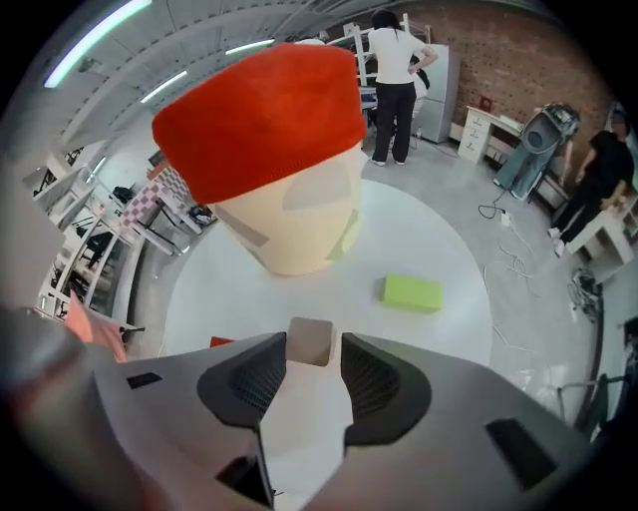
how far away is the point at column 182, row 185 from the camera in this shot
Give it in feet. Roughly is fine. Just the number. 4
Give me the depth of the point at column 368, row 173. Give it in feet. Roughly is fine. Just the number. 4
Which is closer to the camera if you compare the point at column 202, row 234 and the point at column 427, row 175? point at column 427, row 175
